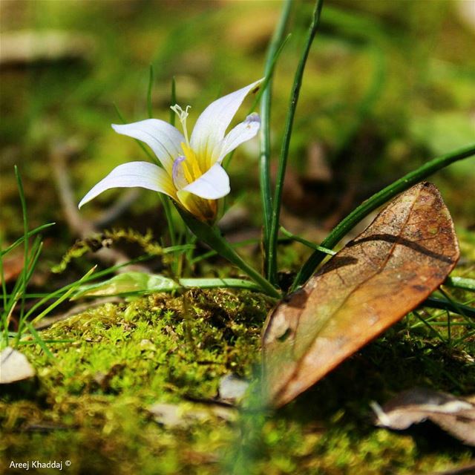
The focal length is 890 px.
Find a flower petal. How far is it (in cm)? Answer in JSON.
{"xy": [133, 179], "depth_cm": 15.3}
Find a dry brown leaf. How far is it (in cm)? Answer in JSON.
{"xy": [358, 292], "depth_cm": 15.0}
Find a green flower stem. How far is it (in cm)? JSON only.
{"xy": [225, 250], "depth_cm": 15.8}
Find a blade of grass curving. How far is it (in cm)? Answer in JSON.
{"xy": [25, 237], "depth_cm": 16.1}
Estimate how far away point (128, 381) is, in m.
0.151
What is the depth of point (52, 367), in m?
0.154
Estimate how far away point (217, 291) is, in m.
0.169
